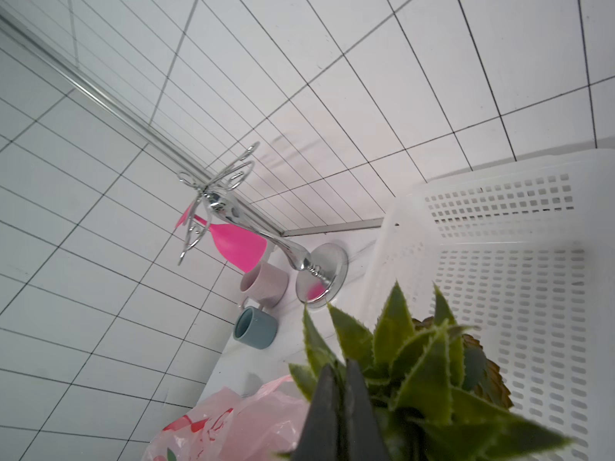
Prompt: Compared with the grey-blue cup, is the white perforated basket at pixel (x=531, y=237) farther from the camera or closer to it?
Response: closer

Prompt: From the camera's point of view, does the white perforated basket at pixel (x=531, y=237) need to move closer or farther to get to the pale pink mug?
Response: farther

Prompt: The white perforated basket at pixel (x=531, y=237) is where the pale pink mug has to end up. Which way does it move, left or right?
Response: right

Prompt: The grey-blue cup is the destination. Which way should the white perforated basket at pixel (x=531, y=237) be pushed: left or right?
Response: left

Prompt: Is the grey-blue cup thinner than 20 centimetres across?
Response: yep

